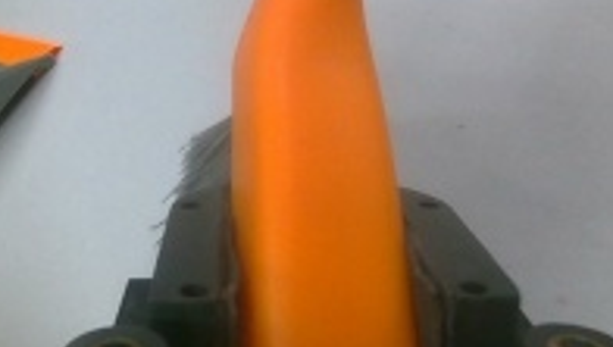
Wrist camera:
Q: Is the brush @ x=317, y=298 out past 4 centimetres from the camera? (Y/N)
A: Y
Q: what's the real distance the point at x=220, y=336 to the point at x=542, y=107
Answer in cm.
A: 10.4 centimetres
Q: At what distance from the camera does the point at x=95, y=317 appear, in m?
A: 0.164 metres
